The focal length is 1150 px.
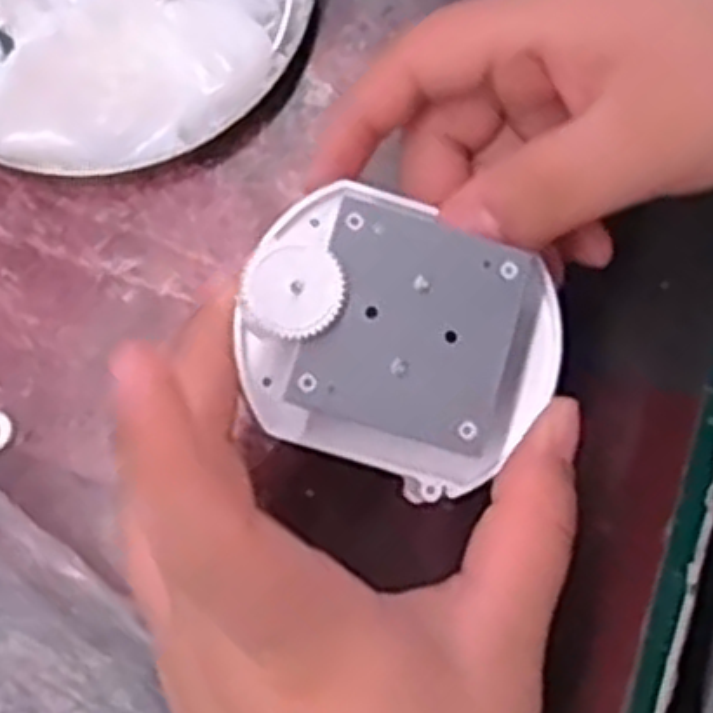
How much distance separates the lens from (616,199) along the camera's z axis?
245mm

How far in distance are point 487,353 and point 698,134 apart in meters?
0.067

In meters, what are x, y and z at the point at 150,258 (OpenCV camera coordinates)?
(-0.058, -0.028, 0.325)

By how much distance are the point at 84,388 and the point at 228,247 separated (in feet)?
0.180

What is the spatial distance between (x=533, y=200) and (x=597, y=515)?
103 millimetres

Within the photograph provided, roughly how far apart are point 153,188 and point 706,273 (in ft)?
0.522

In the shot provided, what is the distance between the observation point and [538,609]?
0.239 metres

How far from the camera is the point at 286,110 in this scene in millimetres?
333

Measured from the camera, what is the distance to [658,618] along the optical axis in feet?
1.003

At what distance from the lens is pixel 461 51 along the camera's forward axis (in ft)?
0.816

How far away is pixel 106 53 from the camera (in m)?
0.312

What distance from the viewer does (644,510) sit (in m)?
0.310

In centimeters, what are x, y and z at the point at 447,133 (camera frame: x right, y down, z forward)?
(2.2, -5.3, 26.8)

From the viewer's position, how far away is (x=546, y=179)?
242 millimetres

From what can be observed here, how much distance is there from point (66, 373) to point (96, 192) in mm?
52

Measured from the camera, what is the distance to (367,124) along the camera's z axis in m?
0.255

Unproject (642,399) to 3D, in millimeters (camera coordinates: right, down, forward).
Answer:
(77, 11, 314)

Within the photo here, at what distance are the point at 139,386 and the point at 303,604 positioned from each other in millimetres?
50
